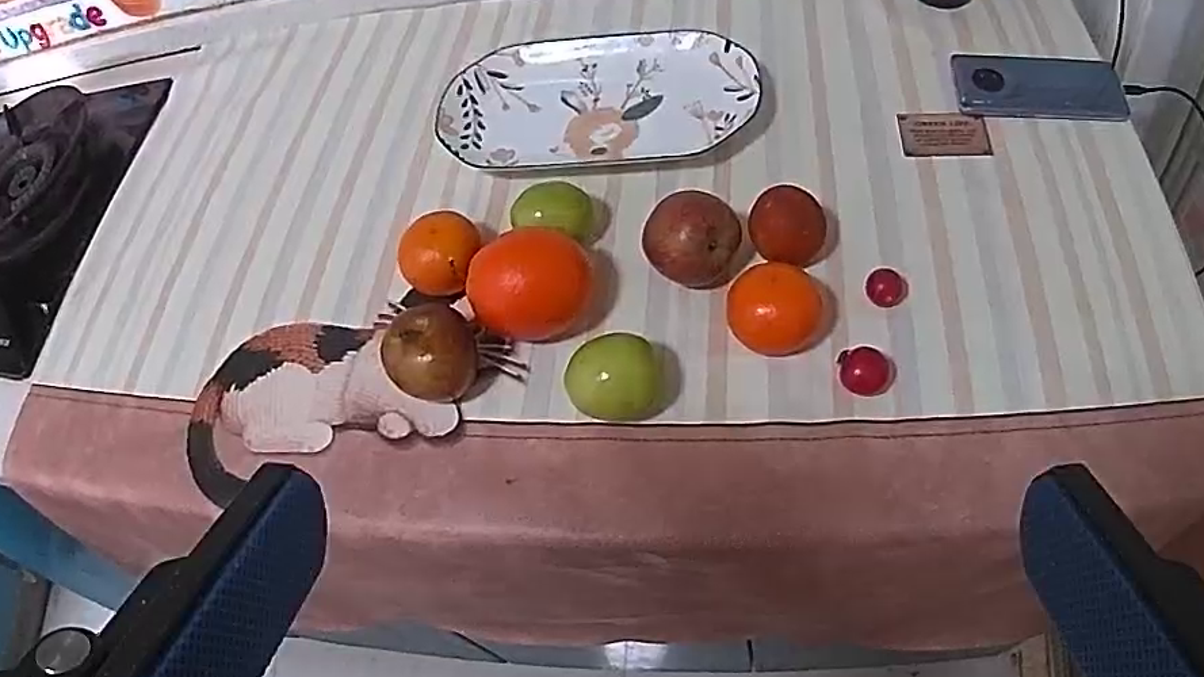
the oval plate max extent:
28.6 centimetres
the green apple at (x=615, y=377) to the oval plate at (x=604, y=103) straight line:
28.6 centimetres
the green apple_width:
6.1 centimetres
